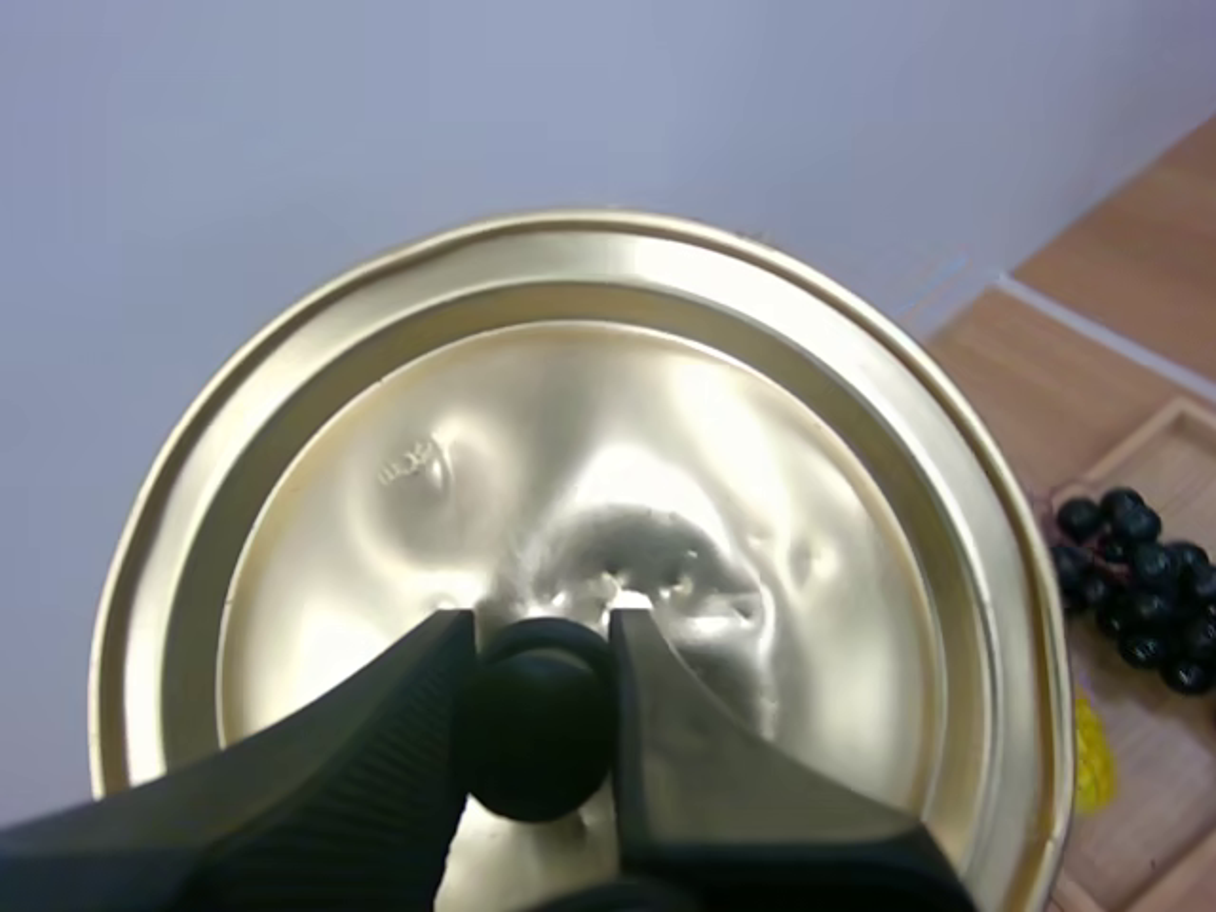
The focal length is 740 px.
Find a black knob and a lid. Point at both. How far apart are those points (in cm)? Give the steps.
Black knob: at (534, 736), depth ≈ 10.9 cm
Lid: at (576, 417), depth ≈ 14.1 cm
Gap in the image plane ≈ 4.9 cm
Depth gap = 14.1 - 10.9 = 3.2 cm
Straight-line distance = √(gap in the image plane² + depth gap²) = √(4.9² + 3.2²) = 5.9 cm
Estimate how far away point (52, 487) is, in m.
0.246
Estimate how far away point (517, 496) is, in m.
0.140
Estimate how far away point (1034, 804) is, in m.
0.119
